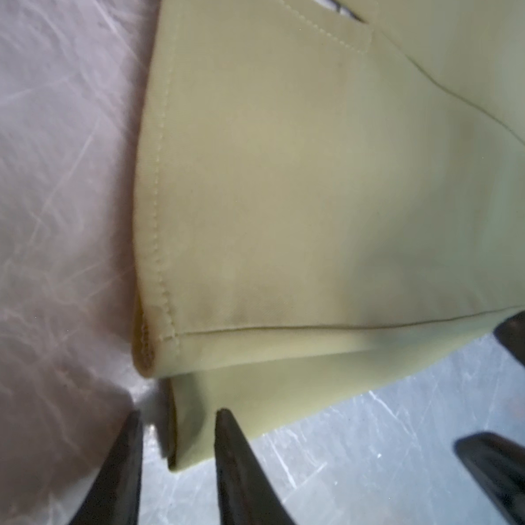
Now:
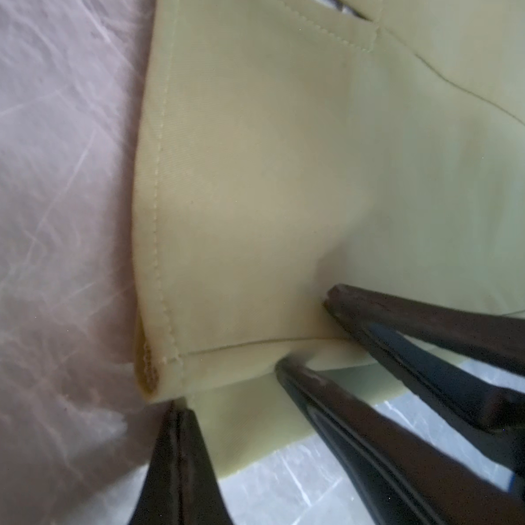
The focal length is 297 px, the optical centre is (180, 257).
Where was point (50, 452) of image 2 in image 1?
[49, 426]
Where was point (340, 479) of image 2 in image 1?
[324, 464]
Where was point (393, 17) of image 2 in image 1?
[388, 21]
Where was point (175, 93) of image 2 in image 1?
[178, 84]
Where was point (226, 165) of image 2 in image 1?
[225, 157]
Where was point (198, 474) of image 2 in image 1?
on the gripper
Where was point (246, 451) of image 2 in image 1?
hidden
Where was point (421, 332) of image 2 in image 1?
moved
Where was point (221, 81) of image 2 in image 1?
[222, 75]
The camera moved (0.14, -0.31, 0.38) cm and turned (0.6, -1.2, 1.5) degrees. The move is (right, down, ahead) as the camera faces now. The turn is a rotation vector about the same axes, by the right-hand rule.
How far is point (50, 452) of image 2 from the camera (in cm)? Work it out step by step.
Match in image 1: (49, 426)
Lens distortion: small, but non-square pixels can throw off triangulation
Estimated depth ≈ 8.3 cm
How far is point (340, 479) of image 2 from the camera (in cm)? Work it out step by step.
Match in image 1: (324, 464)
Lens distortion: small, but non-square pixels can throw off triangulation
Estimated depth ≈ 13.7 cm
